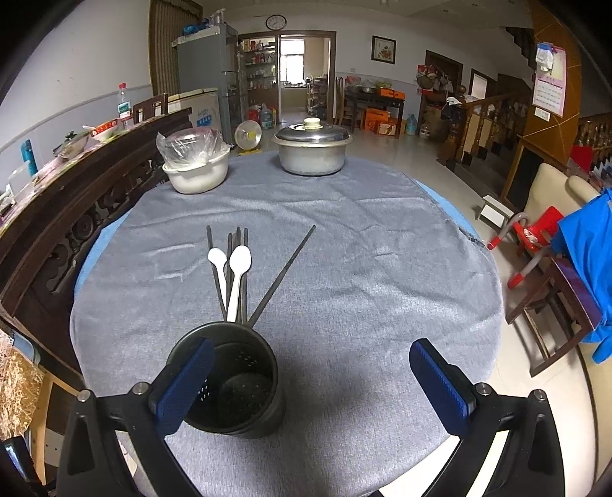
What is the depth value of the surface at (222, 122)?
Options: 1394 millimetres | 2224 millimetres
2224 millimetres
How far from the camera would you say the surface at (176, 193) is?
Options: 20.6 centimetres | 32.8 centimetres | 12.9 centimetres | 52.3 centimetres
52.3 centimetres
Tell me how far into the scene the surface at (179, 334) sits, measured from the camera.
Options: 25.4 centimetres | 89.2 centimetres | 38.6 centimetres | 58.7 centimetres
25.4 centimetres
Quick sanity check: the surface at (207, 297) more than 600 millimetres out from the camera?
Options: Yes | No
No
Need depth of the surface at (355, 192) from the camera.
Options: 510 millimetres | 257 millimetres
510 millimetres
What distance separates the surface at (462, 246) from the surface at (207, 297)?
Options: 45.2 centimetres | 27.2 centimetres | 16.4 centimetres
45.2 centimetres
